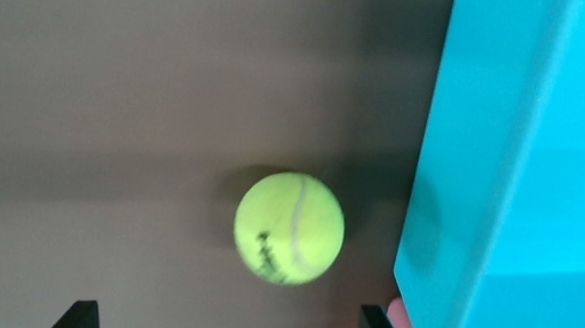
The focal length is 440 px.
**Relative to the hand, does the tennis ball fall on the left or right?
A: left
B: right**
B: right

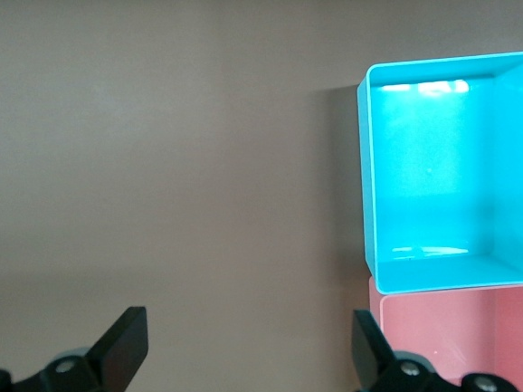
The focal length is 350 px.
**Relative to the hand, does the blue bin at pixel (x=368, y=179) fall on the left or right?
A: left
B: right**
B: right

